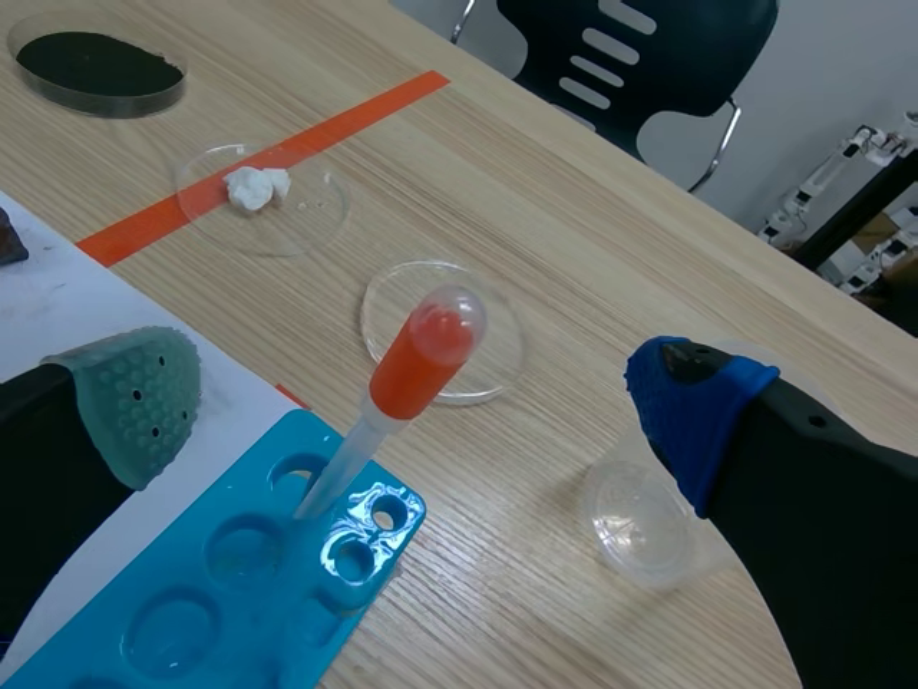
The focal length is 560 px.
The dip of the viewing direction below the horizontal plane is 48°.
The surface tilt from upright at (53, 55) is 89°.
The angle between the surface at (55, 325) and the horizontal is 0°.
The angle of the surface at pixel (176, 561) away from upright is 88°.
